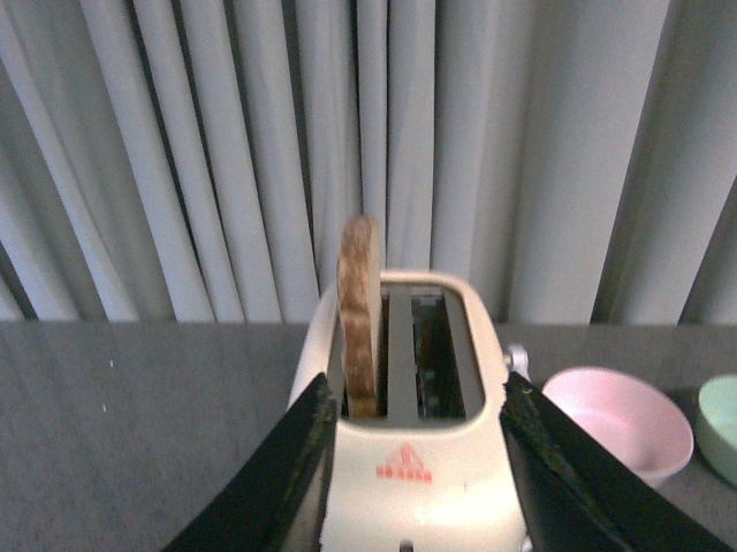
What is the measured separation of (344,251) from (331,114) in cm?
24.6

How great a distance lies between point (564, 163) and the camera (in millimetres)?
482

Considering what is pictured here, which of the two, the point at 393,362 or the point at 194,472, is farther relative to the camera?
the point at 194,472

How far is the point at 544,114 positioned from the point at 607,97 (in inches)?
2.36

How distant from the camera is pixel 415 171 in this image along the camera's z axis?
18.71 inches

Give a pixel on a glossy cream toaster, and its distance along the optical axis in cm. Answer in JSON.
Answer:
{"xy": [403, 483], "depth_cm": 20.5}

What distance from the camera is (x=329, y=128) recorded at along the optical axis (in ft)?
1.530

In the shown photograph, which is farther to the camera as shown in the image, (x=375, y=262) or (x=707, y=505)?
(x=707, y=505)

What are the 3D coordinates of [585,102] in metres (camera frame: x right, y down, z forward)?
(0.213, -0.177, 0.447)

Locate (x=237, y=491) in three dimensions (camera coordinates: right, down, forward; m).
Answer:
(-0.019, 0.030, 0.066)

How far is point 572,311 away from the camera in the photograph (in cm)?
58.8

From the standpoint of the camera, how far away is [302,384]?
268 mm

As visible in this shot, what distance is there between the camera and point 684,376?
0.511m

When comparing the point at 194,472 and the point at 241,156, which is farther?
the point at 241,156

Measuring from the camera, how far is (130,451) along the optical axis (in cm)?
42.6

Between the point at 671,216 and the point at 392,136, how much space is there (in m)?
0.326

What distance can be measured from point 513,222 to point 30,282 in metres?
0.625

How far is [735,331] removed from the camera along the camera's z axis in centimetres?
58.5
